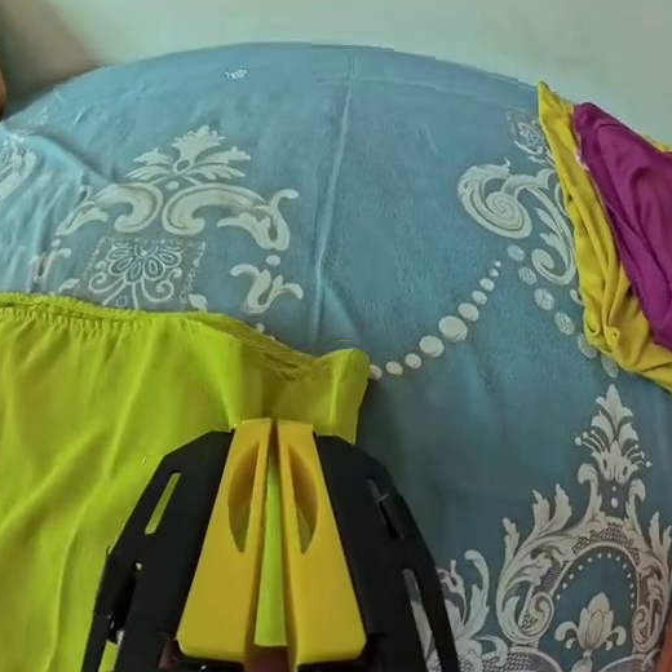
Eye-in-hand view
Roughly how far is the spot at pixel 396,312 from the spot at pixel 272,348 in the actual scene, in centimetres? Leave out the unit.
10.4
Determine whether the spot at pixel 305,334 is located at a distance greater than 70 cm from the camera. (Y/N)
N
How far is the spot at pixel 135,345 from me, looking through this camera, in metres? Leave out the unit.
0.270
